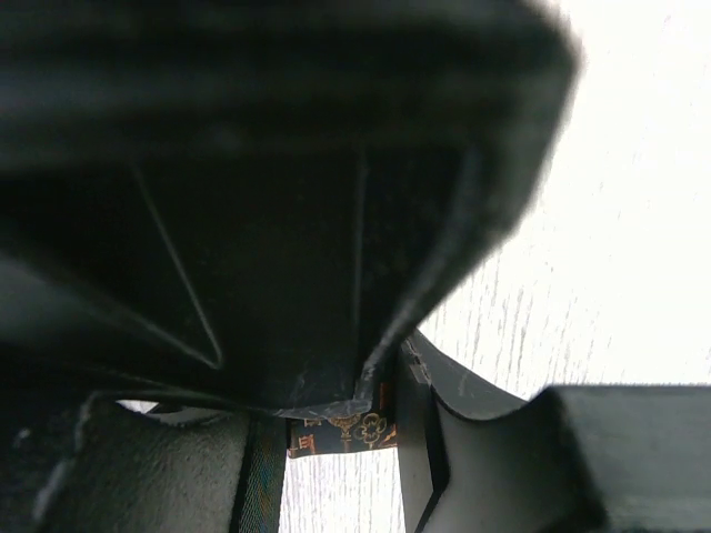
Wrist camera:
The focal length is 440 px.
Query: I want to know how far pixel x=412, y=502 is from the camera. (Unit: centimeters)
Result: 9 cm.
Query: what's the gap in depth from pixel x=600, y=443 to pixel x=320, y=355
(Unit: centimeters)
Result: 3 cm.
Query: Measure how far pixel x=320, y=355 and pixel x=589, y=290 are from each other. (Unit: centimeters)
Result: 13 cm.
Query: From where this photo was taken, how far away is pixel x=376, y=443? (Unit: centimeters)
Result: 12 cm.
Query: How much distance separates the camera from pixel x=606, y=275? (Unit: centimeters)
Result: 16 cm.
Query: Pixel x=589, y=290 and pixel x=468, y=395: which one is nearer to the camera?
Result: Pixel x=468, y=395.
